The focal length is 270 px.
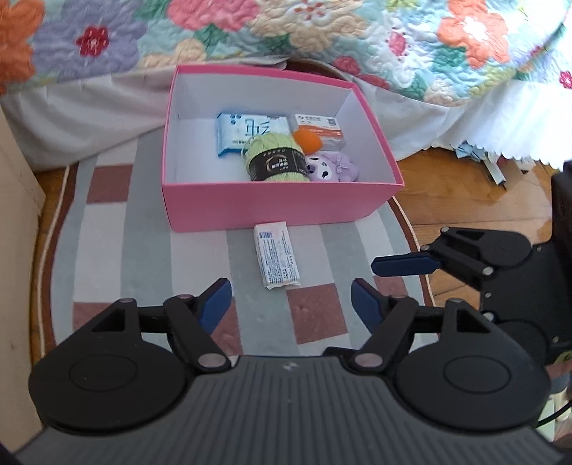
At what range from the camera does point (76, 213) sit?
27.9 centimetres

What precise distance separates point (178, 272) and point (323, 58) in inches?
14.91

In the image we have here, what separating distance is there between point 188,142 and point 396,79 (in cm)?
35.1

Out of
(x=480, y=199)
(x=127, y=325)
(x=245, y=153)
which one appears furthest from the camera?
(x=480, y=199)

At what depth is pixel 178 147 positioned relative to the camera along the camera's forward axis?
367mm

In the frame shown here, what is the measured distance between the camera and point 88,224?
27.9 cm

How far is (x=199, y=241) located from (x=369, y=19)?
37.9 cm

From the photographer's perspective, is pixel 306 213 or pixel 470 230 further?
pixel 306 213

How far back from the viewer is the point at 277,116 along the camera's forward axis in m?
0.43

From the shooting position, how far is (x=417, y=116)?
437 millimetres

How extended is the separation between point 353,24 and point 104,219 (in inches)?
16.79

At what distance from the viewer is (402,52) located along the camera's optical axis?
0.35 m

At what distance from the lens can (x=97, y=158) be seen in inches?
12.91

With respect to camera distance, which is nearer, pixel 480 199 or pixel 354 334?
pixel 354 334

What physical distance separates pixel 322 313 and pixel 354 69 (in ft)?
1.22

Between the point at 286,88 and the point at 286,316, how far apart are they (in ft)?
1.08

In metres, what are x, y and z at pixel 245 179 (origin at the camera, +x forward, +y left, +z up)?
(0.375, 0.060, 0.059)

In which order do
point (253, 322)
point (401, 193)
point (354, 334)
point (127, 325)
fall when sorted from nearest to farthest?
point (127, 325), point (253, 322), point (354, 334), point (401, 193)

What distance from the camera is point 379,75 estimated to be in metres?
0.37

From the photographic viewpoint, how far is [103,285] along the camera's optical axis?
250 millimetres

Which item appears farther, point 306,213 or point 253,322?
point 306,213

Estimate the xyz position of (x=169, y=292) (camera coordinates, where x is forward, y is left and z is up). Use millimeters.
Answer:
(275, 134, -82)

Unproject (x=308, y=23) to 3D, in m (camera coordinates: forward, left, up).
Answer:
(0.297, -0.029, 0.273)
